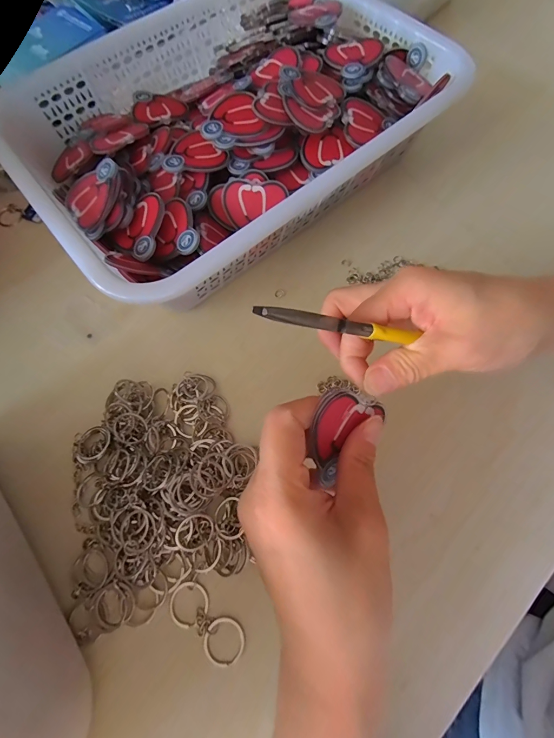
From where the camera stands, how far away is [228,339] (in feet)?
0.944

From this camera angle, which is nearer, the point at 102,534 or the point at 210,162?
the point at 102,534

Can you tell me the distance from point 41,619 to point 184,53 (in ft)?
1.582

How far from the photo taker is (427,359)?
0.570 feet

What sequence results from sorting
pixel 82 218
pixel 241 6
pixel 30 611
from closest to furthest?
pixel 30 611, pixel 82 218, pixel 241 6

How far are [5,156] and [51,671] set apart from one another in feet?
1.091

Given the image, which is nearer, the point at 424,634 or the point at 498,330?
the point at 498,330

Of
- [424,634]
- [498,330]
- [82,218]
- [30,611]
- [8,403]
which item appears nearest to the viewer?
[498,330]

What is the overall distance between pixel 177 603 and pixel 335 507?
0.142 m

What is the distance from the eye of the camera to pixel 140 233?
9.86 inches

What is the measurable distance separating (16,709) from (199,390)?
0.582ft

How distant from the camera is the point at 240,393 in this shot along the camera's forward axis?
27.5 cm

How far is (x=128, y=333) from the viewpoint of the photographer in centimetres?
29.4

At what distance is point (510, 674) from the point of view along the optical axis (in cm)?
31.4

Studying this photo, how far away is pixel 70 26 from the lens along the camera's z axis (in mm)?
357

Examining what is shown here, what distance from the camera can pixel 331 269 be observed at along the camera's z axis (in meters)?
0.304

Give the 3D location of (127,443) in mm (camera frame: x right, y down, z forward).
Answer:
(-108, 52, 254)

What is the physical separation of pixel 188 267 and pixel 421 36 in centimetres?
29.9

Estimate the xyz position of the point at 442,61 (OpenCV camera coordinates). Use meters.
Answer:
(0.144, -0.268, 0.282)

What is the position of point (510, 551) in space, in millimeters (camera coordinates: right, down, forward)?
(153, 118, 239)

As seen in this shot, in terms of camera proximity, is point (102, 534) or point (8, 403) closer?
point (102, 534)

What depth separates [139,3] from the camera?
0.379 meters

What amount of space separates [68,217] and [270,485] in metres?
0.245
